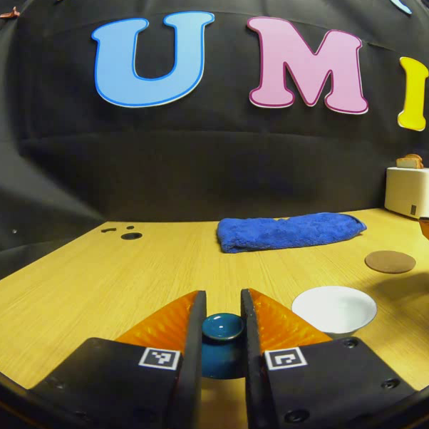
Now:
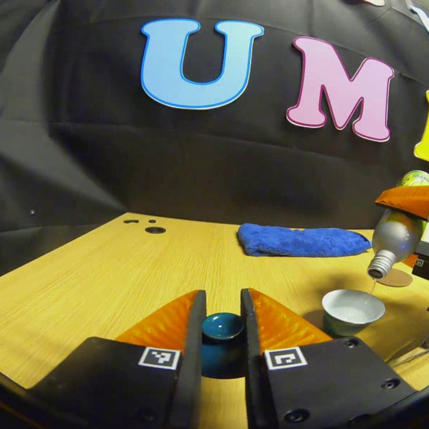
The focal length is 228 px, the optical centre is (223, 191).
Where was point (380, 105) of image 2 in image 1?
[352, 77]
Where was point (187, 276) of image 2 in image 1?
[154, 280]
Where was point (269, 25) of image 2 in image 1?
[220, 11]
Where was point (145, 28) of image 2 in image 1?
[94, 33]
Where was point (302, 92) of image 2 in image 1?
[263, 72]
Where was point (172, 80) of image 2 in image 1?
[126, 80]
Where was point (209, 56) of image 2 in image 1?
[160, 51]
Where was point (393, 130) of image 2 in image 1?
[371, 100]
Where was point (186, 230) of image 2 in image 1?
[163, 233]
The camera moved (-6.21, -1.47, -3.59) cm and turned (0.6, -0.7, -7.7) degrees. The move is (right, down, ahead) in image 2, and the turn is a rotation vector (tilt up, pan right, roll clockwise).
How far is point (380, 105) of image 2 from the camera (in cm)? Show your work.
Same point in image 1: (352, 77)
Lens distortion: too large to triangulate
Estimated depth: about 55.6 cm
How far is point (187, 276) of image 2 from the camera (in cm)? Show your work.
Same point in image 1: (154, 280)
Lens distortion: too large to triangulate
Estimated depth: about 35.2 cm
